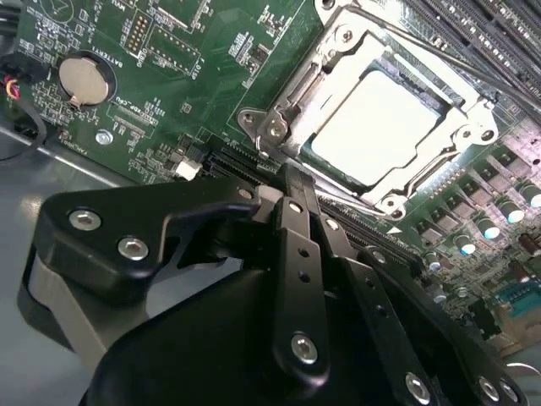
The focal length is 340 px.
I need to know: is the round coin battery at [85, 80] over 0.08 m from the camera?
yes
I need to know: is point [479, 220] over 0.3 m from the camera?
no
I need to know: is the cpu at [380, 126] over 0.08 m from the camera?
yes
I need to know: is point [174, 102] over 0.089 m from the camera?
yes
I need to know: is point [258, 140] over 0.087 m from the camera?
yes
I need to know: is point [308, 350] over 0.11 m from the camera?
no
